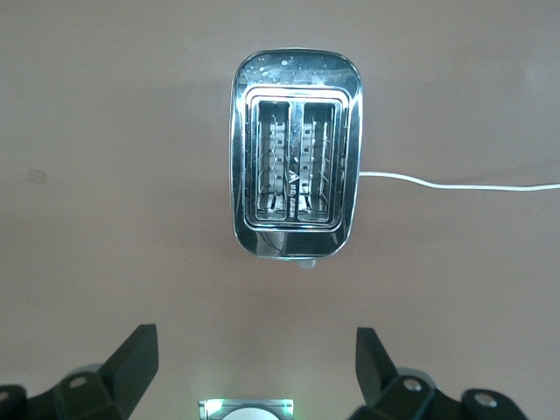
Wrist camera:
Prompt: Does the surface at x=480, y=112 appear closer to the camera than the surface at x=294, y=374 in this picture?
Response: yep

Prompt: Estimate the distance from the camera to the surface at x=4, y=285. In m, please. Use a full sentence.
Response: As far as I can tell, the surface at x=4, y=285 is 0.638 m from the camera.

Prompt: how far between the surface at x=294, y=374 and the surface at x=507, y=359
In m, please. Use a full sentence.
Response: A straight line from the surface at x=294, y=374 to the surface at x=507, y=359 would be 0.430 m long.

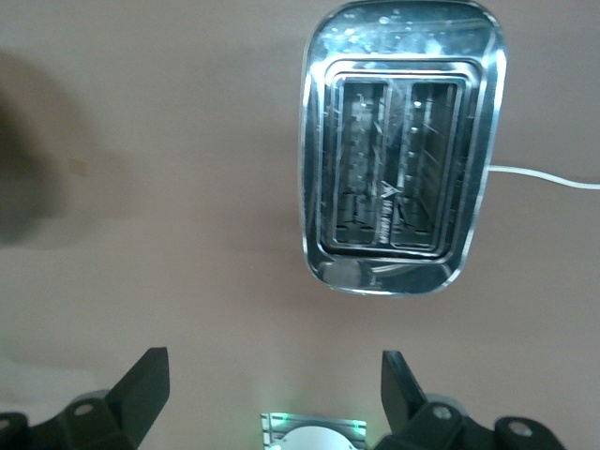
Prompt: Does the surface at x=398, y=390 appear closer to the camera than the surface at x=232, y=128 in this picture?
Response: yep

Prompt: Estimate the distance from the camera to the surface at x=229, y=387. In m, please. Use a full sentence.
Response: As far as I can tell, the surface at x=229, y=387 is 0.670 m from the camera.

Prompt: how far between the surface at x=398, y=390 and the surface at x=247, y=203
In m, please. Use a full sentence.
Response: A straight line from the surface at x=398, y=390 to the surface at x=247, y=203 would be 0.433 m long.

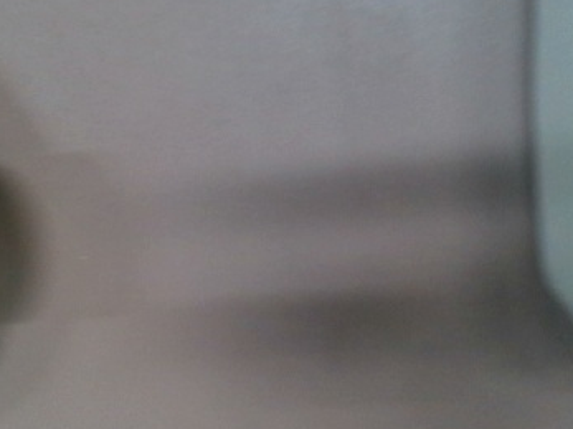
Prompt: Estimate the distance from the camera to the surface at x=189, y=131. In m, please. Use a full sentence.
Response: As far as I can tell, the surface at x=189, y=131 is 0.361 m from the camera.

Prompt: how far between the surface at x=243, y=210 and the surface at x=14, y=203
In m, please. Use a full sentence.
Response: A straight line from the surface at x=243, y=210 to the surface at x=14, y=203 would be 0.147 m long.

